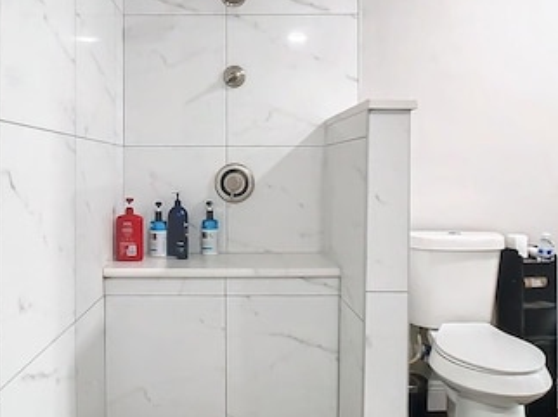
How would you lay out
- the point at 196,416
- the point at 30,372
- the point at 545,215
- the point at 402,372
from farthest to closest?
the point at 545,215
the point at 196,416
the point at 402,372
the point at 30,372

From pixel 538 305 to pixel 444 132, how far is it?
2.68 feet

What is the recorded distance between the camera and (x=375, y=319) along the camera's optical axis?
6.45 feet

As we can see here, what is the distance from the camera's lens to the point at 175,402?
7.63ft

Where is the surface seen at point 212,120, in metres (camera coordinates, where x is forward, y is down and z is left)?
(2.71, -0.40, 0.30)

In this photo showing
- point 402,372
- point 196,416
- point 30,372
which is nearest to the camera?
point 30,372

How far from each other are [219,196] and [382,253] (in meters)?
0.99

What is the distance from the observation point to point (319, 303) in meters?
2.33

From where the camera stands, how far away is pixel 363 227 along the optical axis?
78.9 inches

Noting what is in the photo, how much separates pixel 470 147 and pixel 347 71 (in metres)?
0.64

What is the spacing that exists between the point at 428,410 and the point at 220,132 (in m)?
1.51

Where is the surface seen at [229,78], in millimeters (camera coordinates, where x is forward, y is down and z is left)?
(2685, -581, 223)

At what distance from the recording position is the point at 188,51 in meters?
2.68

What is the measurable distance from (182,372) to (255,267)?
481 millimetres

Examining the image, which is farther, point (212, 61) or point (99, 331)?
point (212, 61)

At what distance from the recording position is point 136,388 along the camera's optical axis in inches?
91.0

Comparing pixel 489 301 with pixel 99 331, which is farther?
pixel 489 301

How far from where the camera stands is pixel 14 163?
1286 millimetres

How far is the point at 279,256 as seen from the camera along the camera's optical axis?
2.68 meters

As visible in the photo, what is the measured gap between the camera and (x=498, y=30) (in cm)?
278

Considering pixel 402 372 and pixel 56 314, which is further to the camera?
pixel 402 372

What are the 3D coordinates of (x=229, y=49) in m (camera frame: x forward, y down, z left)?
(2.70, -0.72, 0.22)

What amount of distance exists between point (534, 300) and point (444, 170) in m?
0.65
